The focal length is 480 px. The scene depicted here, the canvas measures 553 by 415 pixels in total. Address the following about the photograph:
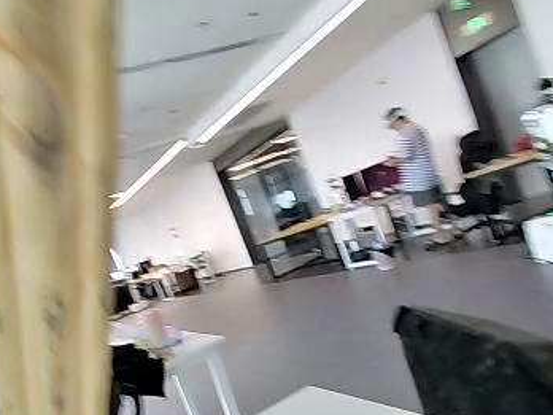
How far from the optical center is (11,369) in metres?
0.10

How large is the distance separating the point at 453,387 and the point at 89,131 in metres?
0.08

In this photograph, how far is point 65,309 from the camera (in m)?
0.10

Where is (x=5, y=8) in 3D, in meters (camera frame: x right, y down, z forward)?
(-0.044, -0.032, 0.078)

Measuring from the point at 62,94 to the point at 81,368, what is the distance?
0.06m

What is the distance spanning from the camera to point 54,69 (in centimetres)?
8.7

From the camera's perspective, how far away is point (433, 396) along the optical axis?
84mm

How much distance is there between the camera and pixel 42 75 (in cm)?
8.6

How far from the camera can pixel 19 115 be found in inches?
3.41

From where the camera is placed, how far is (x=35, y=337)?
101mm

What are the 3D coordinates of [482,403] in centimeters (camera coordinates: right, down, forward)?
(3.0, 2.9, 7.2)

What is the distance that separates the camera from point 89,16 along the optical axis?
88 millimetres

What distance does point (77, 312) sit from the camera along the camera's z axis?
103mm

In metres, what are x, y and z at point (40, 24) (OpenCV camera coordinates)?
(-0.040, -0.031, 0.082)
